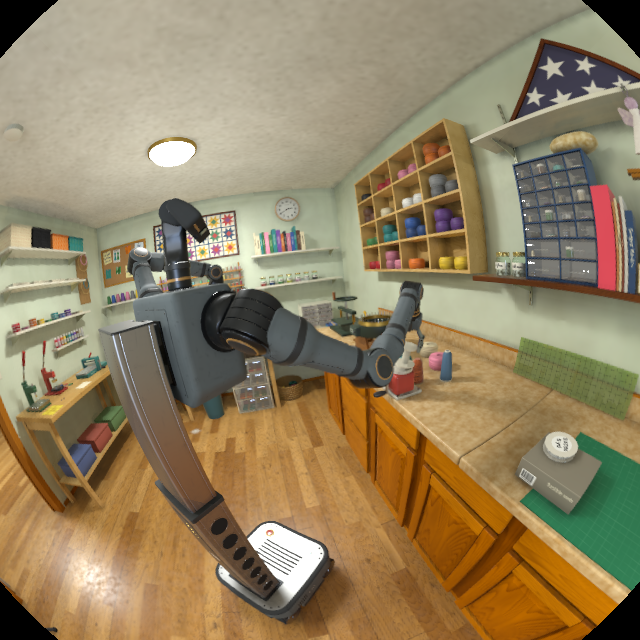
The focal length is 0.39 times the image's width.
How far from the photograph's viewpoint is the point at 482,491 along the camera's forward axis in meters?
0.46

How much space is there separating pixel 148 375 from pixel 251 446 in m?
1.91

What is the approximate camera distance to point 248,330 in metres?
0.38

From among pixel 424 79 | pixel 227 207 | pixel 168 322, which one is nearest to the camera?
pixel 168 322

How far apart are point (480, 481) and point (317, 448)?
64.68 inches

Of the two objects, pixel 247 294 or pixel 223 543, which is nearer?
pixel 247 294

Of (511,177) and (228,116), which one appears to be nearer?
(511,177)

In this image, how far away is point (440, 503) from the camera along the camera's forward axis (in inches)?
25.49

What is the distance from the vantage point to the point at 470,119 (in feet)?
2.64

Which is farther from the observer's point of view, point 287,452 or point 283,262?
point 283,262

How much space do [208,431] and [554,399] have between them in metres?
2.70

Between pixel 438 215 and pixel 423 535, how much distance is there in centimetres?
156.1

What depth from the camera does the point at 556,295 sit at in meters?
0.67

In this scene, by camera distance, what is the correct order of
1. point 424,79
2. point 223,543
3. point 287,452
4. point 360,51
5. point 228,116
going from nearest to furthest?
point 223,543
point 360,51
point 424,79
point 228,116
point 287,452

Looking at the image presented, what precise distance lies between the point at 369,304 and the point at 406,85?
1.98 m

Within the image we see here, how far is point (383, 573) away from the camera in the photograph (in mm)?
758

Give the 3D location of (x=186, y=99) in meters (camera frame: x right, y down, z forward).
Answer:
(-0.680, -1.124, 0.780)

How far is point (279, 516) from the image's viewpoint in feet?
4.00

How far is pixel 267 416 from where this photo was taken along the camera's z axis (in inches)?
96.21

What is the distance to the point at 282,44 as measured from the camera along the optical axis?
1.836ft

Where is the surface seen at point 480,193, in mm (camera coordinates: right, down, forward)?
(795, -627, 943)

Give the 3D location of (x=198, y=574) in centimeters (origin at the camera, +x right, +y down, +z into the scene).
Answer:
(-66.7, 139.8, 72.6)

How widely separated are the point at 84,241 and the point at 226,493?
9.974 ft
